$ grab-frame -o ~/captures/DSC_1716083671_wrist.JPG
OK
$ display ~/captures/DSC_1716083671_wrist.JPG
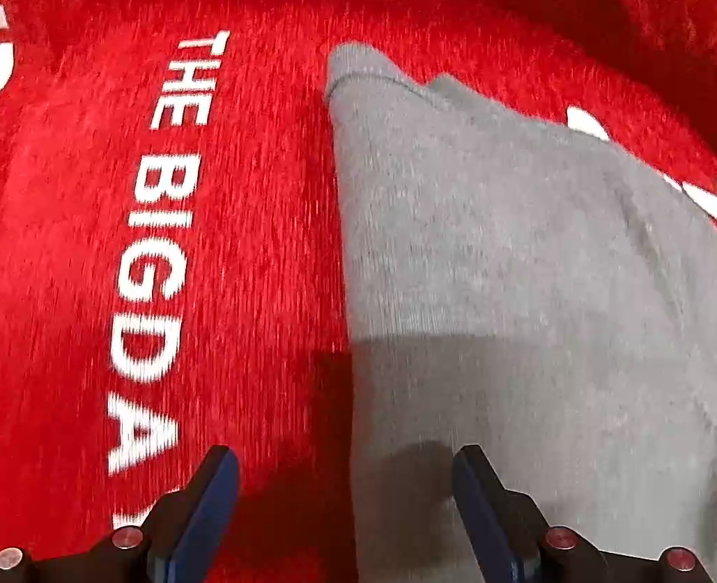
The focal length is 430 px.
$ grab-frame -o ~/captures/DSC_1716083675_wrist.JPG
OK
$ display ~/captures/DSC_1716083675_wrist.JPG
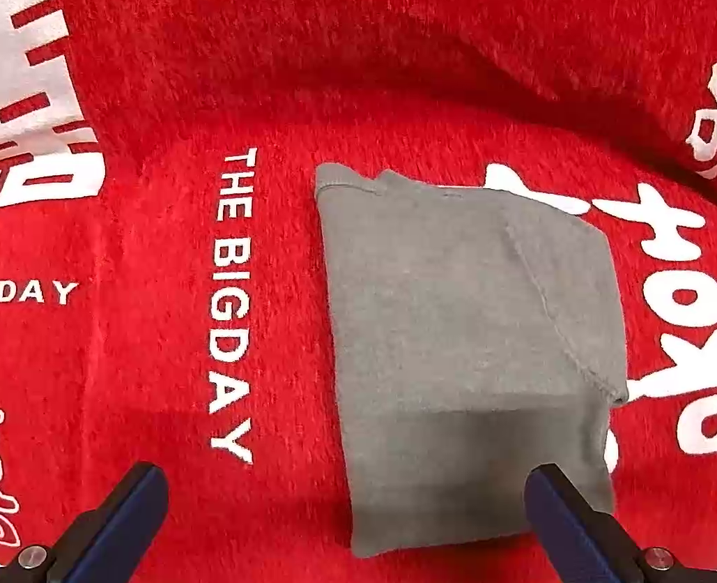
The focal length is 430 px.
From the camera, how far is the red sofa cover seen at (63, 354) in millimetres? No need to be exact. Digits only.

352

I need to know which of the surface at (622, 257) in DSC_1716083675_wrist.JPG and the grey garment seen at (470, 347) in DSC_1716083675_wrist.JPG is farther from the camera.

surface at (622, 257) in DSC_1716083675_wrist.JPG

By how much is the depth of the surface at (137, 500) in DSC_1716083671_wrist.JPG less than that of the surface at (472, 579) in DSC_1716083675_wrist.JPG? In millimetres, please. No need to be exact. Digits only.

139

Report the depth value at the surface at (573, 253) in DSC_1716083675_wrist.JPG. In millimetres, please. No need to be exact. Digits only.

333

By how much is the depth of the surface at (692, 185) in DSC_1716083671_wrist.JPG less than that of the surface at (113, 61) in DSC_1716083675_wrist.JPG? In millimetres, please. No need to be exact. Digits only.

71

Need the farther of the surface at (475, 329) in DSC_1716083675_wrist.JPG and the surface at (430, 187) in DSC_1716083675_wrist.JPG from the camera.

surface at (430, 187) in DSC_1716083675_wrist.JPG

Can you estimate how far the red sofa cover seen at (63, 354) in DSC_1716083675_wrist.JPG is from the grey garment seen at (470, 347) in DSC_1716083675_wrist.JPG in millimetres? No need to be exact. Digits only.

378

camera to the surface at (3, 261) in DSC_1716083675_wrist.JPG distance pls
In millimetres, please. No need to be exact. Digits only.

370

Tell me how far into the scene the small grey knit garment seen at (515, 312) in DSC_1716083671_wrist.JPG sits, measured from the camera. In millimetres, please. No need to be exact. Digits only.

146

